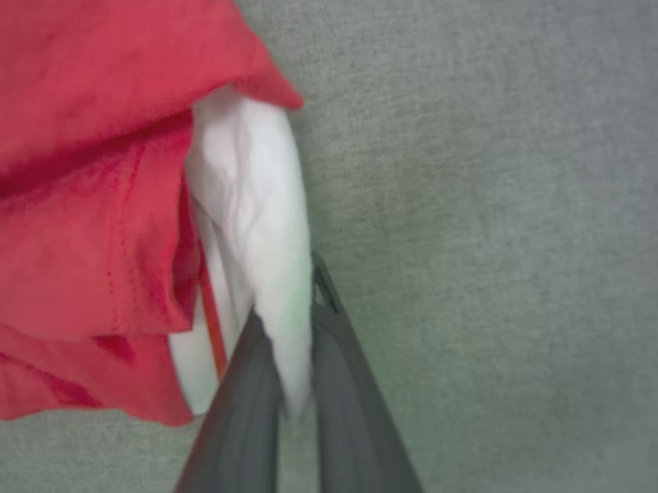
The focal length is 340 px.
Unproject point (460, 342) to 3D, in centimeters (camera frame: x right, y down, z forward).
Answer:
(4.2, 3.1, 11.4)

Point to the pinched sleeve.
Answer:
[260,205]

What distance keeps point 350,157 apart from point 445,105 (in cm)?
3.4

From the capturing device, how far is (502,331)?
0.114 metres

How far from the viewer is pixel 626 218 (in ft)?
0.375

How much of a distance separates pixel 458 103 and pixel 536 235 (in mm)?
49

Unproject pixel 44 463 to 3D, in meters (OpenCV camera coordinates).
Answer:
(-0.101, 0.078, 0.105)

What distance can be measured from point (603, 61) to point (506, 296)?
8.4cm

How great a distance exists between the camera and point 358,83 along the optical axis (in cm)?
10.7

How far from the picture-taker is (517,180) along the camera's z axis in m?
0.113

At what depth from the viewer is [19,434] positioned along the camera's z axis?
4.06 inches

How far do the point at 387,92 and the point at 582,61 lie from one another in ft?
0.214

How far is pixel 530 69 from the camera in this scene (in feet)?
0.366

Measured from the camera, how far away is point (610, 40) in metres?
0.115

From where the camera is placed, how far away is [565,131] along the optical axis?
113 millimetres
